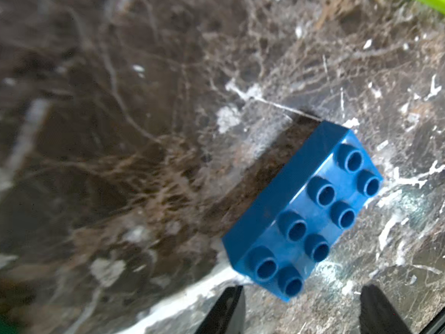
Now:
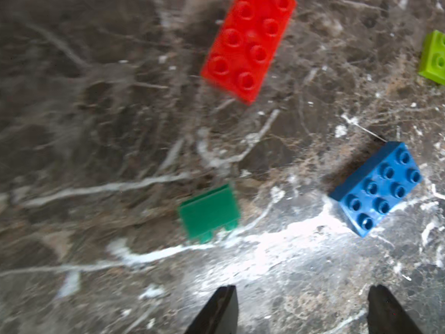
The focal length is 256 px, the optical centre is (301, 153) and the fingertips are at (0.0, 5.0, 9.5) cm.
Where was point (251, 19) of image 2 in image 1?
out of view
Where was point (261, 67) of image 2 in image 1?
out of view
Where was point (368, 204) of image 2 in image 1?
[292, 252]
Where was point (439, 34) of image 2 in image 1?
out of view
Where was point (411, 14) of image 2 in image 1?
out of view
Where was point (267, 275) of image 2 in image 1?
out of view
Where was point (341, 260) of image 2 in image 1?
[264, 313]
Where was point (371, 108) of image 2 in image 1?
[288, 62]
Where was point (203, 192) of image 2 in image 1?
out of view
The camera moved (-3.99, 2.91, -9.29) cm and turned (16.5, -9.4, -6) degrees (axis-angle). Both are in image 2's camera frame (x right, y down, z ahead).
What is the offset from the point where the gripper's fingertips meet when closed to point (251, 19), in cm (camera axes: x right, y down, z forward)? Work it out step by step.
In image 1: out of view, so can't triangulate
Estimated depth ≈ 14.6 cm
Right of the camera ≈ -2.8 cm
Down from the camera ≈ -7.2 cm
From the fingertips = (right, down, depth) - fingertips = (-2.8, -7.2, 14.6) - (0.0, 5.0, 9.5) = (-2.8, -12.2, 5.1) cm
If I closed now, would that point be between the fingertips? no
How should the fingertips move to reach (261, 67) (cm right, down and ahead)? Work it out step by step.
In image 1: out of view, so can't triangulate
Estimated depth ≈ 14.9 cm
Right of the camera ≈ -2.3 cm
Down from the camera ≈ -4.7 cm
From the fingertips = (right, down, depth) - fingertips = (-2.3, -4.7, 14.9) - (0.0, 5.0, 9.5) = (-2.3, -9.7, 5.4) cm
If I closed now, would that point be between the fingertips? no
